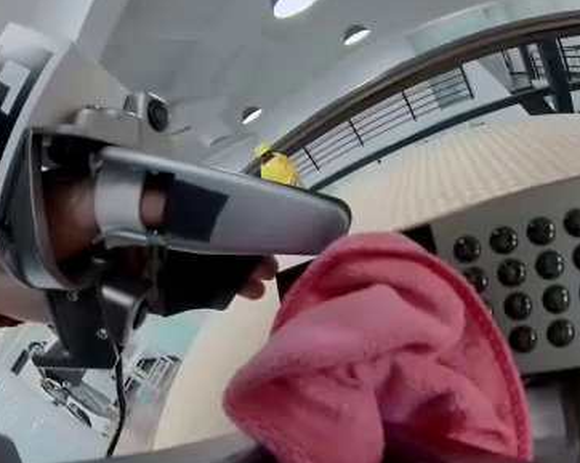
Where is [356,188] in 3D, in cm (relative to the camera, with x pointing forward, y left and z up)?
(67.8, -18.2, 12.7)

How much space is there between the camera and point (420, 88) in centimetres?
565.9

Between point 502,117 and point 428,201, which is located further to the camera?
point 502,117

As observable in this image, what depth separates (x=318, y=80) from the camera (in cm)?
606.1

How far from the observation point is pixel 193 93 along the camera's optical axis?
5.245 meters

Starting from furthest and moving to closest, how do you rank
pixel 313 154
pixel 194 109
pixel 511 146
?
pixel 313 154 → pixel 194 109 → pixel 511 146

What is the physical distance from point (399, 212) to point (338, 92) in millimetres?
7024

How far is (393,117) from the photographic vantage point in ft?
20.510

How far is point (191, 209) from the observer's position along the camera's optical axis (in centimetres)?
9.7

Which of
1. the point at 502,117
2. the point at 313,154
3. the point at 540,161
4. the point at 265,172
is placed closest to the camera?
the point at 540,161

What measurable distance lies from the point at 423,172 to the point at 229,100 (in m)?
6.460

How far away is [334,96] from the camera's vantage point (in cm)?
636.7

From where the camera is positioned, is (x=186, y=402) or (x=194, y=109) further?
(x=194, y=109)

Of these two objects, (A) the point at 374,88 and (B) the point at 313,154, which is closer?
(A) the point at 374,88

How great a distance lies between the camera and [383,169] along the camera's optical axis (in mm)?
675

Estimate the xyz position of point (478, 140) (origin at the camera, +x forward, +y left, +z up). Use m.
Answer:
(0.428, -0.383, 0.221)

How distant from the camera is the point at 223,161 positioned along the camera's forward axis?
714.0 cm

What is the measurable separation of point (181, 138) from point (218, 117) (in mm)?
888

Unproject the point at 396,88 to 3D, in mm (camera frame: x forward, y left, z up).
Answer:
(757, -332, 503)

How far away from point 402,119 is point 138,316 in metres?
7.475

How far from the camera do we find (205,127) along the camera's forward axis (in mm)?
4878

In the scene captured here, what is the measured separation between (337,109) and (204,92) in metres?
5.653

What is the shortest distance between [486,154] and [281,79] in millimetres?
6603
